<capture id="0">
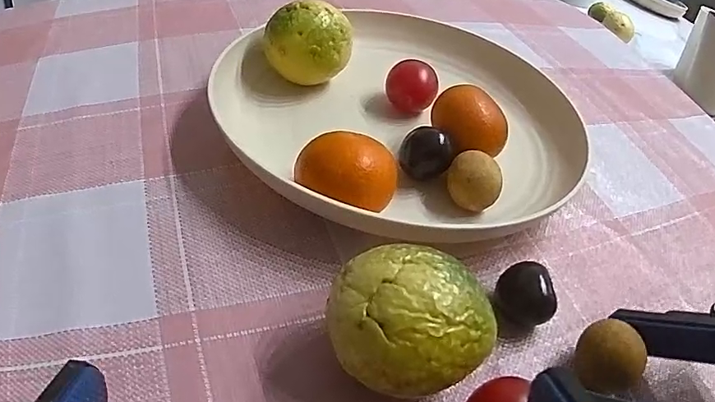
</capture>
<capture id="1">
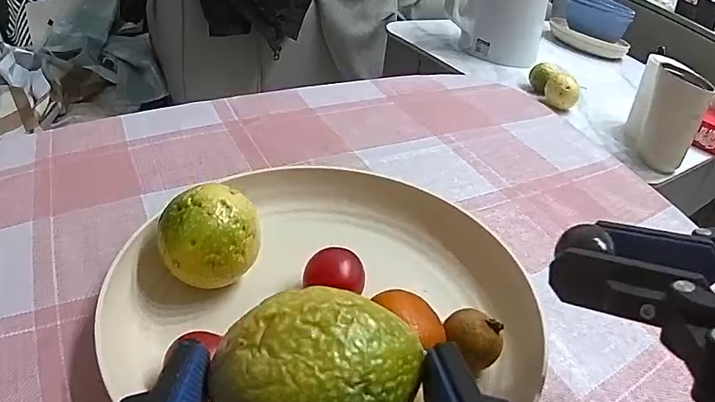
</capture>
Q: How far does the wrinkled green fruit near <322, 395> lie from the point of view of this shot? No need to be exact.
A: 10 cm, roughly.
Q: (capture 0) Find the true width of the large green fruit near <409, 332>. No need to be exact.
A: Just about 5 cm.
